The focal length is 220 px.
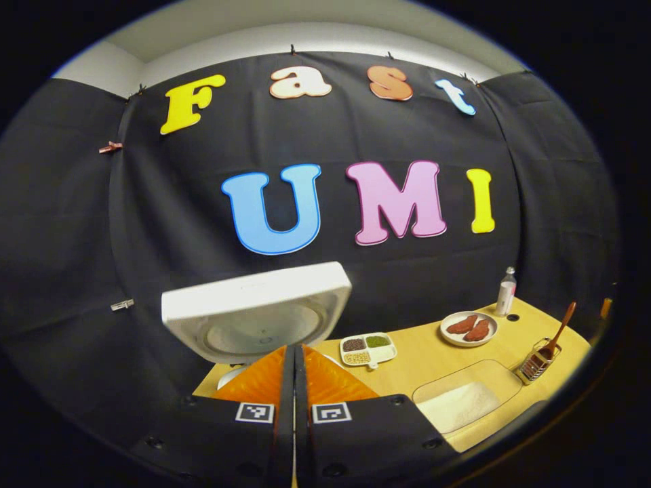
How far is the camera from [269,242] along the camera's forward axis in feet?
2.163

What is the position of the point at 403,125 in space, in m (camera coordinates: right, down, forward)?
(0.310, -0.496, 0.657)

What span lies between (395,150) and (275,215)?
0.488m

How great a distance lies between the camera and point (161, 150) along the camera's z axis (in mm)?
581

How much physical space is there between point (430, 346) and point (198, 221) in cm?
88.9

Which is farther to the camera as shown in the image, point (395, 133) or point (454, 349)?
point (395, 133)

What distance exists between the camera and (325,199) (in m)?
0.670

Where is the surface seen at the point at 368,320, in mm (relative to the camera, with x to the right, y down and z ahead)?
(157, 295, 698)

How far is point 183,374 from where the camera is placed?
60.1 cm

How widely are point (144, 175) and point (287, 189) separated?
56.5 centimetres

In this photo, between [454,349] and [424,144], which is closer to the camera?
[454,349]

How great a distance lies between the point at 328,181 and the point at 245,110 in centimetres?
43.8

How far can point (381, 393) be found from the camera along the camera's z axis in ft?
1.248

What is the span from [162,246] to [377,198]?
2.529 ft

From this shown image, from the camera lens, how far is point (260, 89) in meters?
0.606

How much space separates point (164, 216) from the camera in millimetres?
600

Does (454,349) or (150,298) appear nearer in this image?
(454,349)

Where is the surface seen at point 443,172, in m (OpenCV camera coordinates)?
(0.453, -0.298, 0.682)

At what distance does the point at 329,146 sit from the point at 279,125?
0.195 metres

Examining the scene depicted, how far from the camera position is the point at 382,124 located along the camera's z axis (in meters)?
0.658

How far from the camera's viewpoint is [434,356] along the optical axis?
483mm
